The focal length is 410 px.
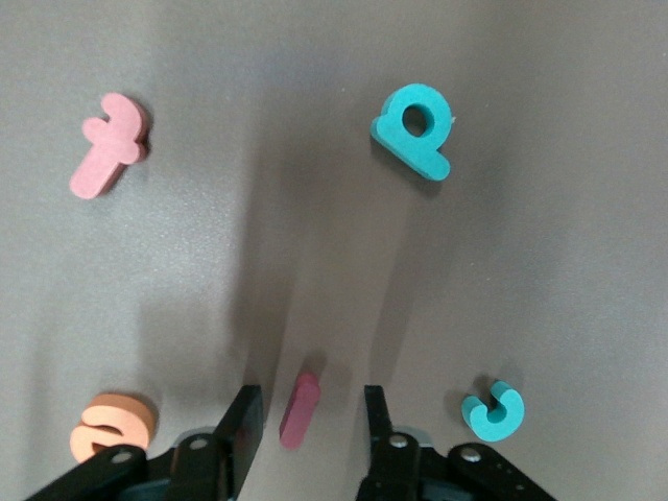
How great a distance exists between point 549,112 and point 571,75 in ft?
0.05

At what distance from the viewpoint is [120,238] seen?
13.6 cm

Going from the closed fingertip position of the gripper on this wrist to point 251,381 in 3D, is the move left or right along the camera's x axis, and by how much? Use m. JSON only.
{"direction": "left", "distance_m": 0.022}

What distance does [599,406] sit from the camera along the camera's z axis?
185mm

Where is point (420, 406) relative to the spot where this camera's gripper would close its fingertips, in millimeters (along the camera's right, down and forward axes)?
(45, 1, 4)

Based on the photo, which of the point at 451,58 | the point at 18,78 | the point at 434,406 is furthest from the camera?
the point at 434,406

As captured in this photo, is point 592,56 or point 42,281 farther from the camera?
point 592,56

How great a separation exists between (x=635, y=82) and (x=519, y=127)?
0.173 feet

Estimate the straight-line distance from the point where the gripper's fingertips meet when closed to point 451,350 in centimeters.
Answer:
6.2

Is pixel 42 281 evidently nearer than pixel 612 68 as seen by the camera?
Yes

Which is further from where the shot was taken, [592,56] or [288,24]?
[592,56]

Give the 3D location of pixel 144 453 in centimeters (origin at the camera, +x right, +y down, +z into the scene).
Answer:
(-5.3, 5.4, 11.0)

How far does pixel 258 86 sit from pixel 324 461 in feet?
0.48

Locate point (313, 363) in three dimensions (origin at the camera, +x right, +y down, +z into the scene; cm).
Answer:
(-0.9, 4.2, 15.6)

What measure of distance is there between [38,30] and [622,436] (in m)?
0.28

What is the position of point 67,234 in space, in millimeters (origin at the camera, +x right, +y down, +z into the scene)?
(-89, -7, 133)

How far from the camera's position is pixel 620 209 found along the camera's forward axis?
168mm

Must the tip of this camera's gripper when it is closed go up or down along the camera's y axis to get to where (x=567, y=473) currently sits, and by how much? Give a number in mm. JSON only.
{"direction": "down", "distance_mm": 40}

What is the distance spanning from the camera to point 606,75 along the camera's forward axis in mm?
157

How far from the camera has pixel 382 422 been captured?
0.13 meters

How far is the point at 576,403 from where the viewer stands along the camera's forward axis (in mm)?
182

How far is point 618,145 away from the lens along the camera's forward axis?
6.42 inches

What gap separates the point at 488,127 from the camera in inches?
5.99

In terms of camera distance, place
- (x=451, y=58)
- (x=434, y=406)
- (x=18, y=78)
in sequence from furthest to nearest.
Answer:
(x=434, y=406), (x=451, y=58), (x=18, y=78)

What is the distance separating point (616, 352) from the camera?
181mm

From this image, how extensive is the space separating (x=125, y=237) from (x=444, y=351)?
12.7cm

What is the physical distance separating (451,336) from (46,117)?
16.2cm
